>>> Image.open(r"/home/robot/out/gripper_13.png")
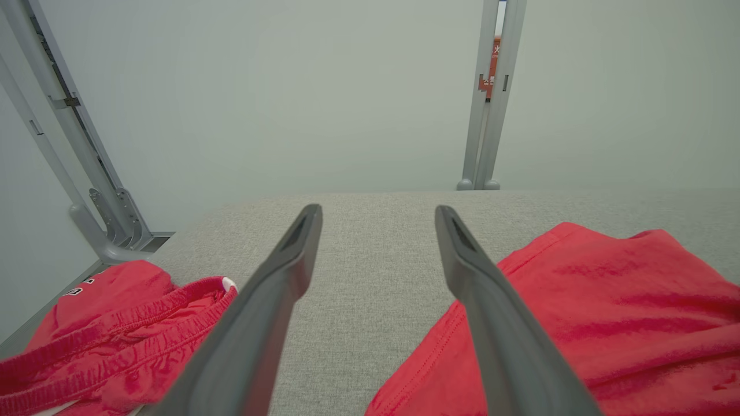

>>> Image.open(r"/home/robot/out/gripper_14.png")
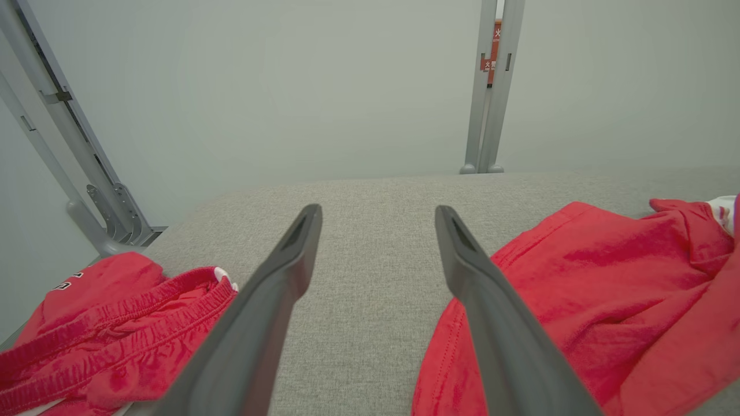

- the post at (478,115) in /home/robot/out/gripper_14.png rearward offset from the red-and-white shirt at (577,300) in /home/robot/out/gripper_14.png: 450 mm
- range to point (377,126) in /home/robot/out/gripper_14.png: 684 mm
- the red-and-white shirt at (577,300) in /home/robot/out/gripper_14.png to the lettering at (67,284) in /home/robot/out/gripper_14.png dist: 442 mm
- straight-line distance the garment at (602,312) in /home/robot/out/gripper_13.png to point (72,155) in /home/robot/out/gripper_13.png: 1104 mm
